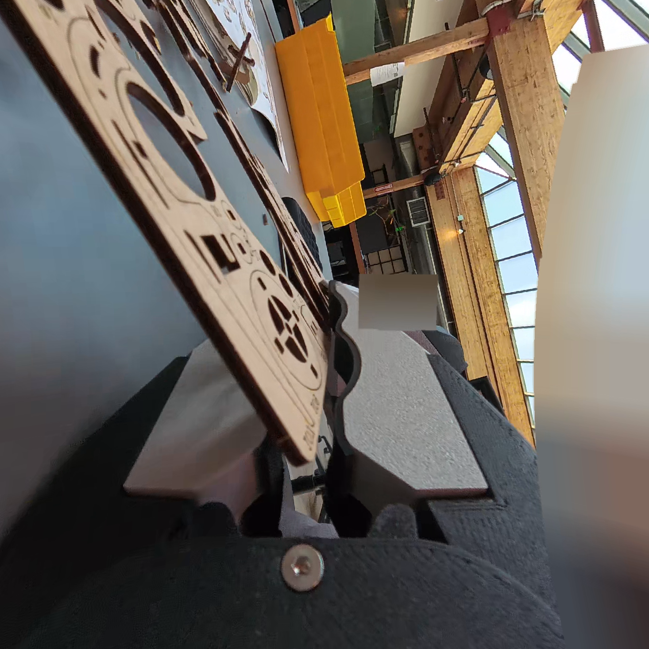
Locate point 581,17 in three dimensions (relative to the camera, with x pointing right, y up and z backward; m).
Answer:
(3.222, 3.859, -4.565)

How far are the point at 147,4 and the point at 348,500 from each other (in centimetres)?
21.8

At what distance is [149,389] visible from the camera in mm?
84

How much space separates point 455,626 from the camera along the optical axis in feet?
0.15

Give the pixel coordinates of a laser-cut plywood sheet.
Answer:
(145, 132)

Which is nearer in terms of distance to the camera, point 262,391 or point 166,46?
point 262,391

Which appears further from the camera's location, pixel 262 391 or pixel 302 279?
pixel 302 279

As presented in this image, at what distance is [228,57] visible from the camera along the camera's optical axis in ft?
0.83

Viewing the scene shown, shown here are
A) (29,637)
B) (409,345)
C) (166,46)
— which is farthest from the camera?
(166,46)

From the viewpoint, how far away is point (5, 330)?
64 millimetres

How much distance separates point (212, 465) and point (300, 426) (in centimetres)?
2.2

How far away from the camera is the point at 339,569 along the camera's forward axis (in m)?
0.05

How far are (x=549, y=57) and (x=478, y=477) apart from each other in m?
5.69

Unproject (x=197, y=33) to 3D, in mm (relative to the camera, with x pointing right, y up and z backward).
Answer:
(-66, 149, -179)

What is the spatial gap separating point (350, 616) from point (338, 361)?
6.6 centimetres

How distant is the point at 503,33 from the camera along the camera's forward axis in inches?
164.89

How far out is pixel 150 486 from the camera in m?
0.06

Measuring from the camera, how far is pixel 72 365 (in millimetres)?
78
